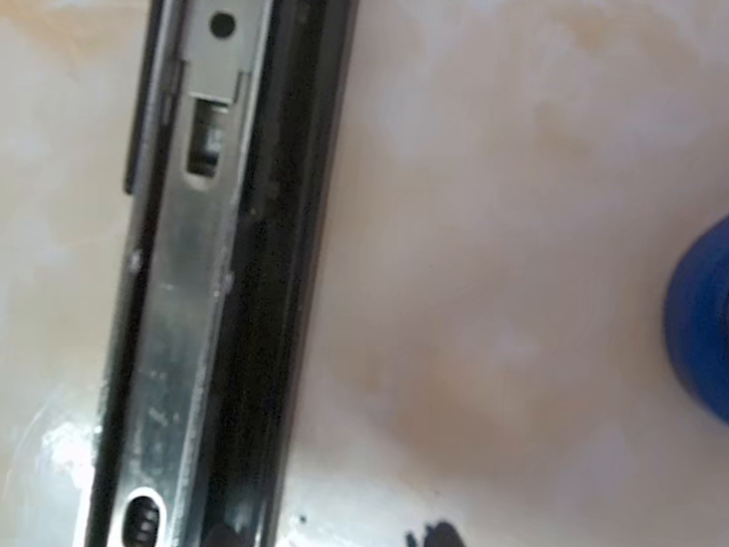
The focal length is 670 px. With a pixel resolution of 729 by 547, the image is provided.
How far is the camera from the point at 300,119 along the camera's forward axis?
0.109 m

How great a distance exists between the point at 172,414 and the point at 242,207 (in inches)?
1.22

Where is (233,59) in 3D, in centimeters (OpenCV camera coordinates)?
(-2.0, -3.0, 9.5)

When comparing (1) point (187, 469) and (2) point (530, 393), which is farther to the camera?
(2) point (530, 393)

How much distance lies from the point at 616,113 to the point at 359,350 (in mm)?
61

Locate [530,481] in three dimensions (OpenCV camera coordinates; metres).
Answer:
(0.030, 0.034, 0.129)

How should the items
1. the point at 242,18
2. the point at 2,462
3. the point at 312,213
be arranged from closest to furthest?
the point at 242,18
the point at 312,213
the point at 2,462

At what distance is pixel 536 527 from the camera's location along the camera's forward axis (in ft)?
0.429

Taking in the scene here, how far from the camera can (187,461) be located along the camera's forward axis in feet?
0.340

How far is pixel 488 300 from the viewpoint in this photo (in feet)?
0.408

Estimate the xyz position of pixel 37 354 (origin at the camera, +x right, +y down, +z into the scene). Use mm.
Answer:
(-66, 15, 133)

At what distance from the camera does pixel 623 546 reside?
0.427ft

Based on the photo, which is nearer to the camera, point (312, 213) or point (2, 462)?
point (312, 213)

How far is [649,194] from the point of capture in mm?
119

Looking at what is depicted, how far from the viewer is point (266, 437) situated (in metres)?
0.120

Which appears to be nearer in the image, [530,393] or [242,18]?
[242,18]

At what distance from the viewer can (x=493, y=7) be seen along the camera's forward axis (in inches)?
4.54

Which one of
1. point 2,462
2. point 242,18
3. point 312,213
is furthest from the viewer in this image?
point 2,462

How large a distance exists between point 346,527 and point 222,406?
41mm

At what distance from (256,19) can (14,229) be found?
6.9cm

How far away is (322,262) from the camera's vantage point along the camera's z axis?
0.412 feet

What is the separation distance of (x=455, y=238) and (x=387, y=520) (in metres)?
0.051

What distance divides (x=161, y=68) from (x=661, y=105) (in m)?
0.084
